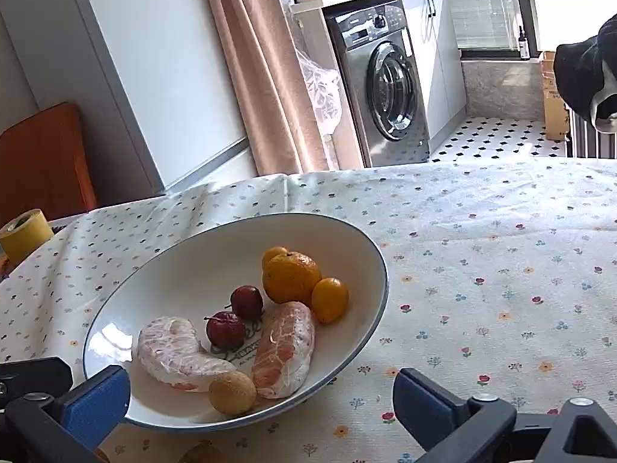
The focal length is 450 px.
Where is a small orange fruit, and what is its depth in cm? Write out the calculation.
Location: (331, 296)
Endpoints: (330, 277), (330, 323)
Size in the image = 323 - 277 = 46 px
True size ≈ 2.9 cm
Distance from the camera = focal length · true size / size in the image = 450 · 2.9 / 46 = 28.4 cm
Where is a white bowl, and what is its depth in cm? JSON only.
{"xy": [191, 280], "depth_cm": 35.9}
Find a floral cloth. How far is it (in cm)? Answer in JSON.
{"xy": [541, 282], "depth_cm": 25.7}
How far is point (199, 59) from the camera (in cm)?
110.9
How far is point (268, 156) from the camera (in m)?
1.305
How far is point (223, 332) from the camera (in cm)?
28.9
